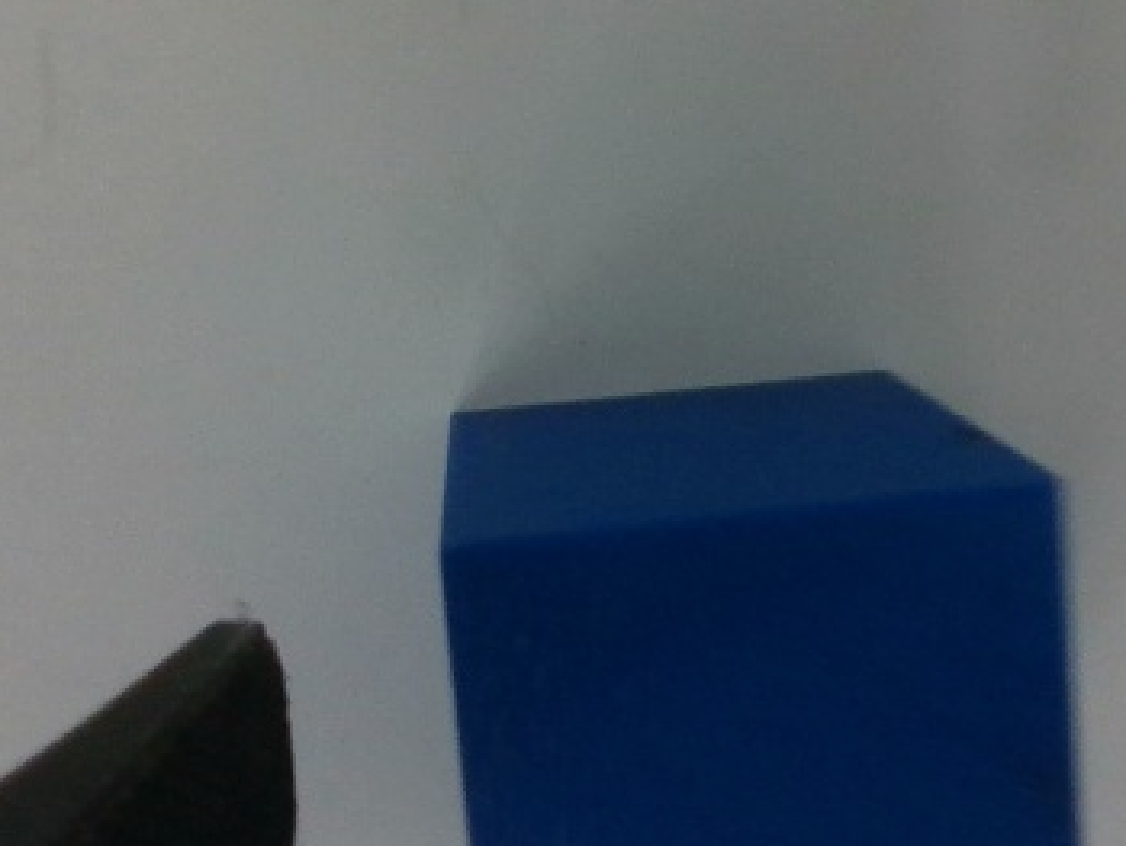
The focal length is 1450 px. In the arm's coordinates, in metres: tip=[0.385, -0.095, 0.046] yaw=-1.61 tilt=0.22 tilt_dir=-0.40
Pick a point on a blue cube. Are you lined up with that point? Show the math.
Blue cube: pixel (751, 651)
Spot straight below the gripper: (735, 738)
Offset right in the image ≈ 0.001 m
Offset up in the image ≈ 0.008 m
Image right, in the arm's axes = (cos(yaw), sin(yaw)) = (cos(-1.61), sin(-1.61)) = (-0.039, -0.999)
Image up, in the arm's axes = (-sin(yaw), cos(yaw)) = (0.999, -0.039)
Move = offset right × image right + offset up × image up = 0.001 × (-0.039, -0.999) + 0.008 × (0.999, -0.039) = (0.008, -0.001) m
Target = tip + move = (0.385, -0.095) + (0.008, -0.001) = (0.393, -0.096) m
Distance to move = √(0.008² + (-0.001)²) = 0.008 m
Lined up (within 0.02 m)? 0.008 < 0.02, so yes
